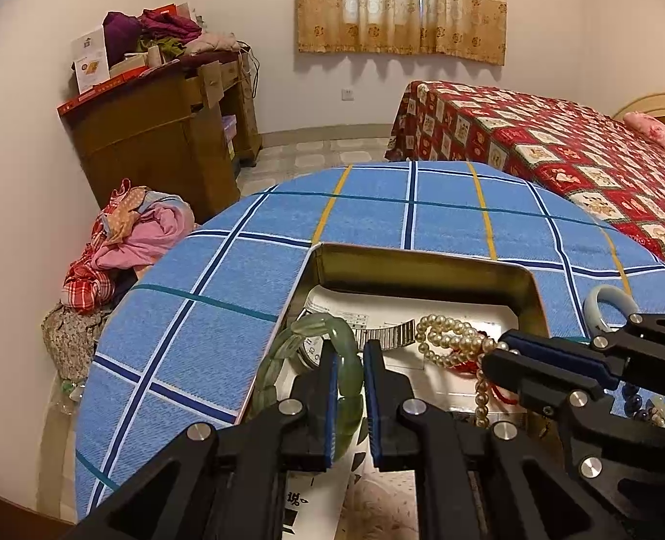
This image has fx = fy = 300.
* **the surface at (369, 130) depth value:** 205.9 centimetres.
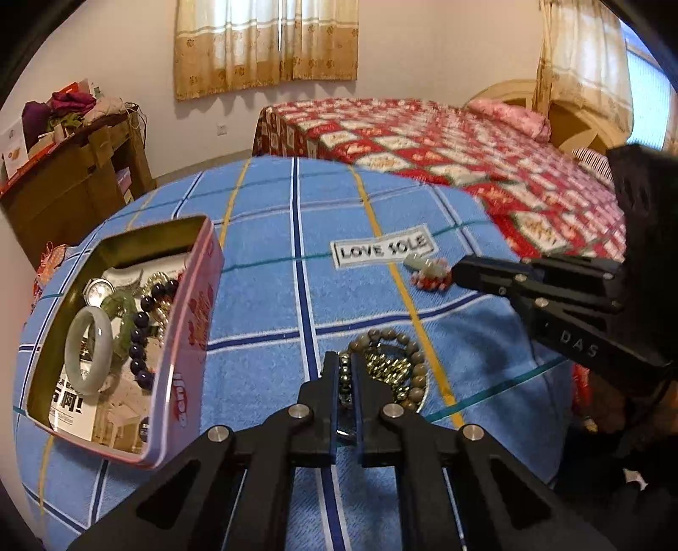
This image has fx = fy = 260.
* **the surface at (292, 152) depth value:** 78.1 centimetres.
